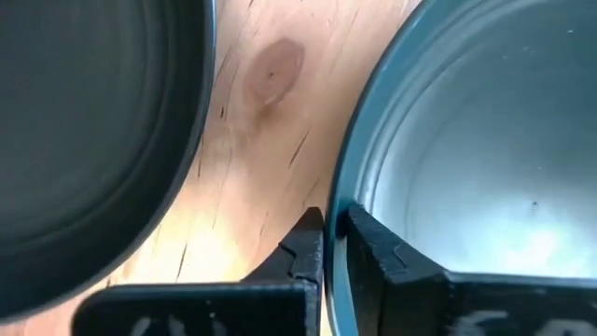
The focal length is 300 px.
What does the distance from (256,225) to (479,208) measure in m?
0.092

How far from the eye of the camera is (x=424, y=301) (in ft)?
0.164

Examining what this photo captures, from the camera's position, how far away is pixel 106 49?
0.313 feet

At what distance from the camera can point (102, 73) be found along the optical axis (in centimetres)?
9.7

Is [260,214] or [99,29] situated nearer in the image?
[99,29]

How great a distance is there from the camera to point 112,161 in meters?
0.104

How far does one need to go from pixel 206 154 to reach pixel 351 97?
58 millimetres

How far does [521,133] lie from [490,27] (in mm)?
43

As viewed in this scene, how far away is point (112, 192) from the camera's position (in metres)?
0.104

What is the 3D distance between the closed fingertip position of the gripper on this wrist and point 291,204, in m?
0.020

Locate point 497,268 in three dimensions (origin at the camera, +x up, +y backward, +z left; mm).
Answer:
(-43, -130, -84)

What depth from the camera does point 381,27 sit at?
106 millimetres

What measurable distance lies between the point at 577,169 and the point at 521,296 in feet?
0.405

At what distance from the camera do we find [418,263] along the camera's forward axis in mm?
65

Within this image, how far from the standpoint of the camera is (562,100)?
11.4 centimetres

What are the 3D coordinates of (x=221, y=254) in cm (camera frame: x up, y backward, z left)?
(-3.5, -12.5, 3.4)

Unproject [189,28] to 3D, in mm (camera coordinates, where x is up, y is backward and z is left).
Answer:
(41, -87, 33)

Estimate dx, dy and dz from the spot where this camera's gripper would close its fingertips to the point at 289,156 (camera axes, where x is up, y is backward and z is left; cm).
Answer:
(2.3, -0.7, 1.6)

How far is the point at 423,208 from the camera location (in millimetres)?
121

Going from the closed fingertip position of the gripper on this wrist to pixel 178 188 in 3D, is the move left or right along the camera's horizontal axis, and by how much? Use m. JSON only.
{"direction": "left", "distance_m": 0.048}

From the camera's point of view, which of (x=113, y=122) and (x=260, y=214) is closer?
(x=113, y=122)

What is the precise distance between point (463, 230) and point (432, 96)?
0.058 m

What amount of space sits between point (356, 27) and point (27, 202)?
132mm

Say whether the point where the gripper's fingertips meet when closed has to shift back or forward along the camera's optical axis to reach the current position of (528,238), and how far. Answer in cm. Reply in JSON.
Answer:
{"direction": "forward", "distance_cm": 1.9}
